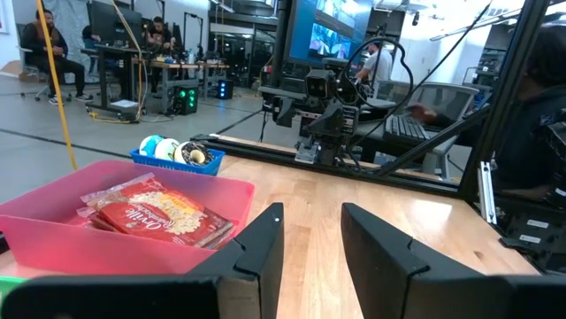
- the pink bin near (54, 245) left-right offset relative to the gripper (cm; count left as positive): 24.9
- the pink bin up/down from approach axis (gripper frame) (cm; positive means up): -12.3
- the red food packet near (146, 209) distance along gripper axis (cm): 23.8
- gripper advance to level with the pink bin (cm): 14.9
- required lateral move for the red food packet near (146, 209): left
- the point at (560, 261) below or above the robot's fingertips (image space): below
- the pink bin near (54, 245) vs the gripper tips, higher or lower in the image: lower
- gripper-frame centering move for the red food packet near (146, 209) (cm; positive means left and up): (19.5, -13.2)
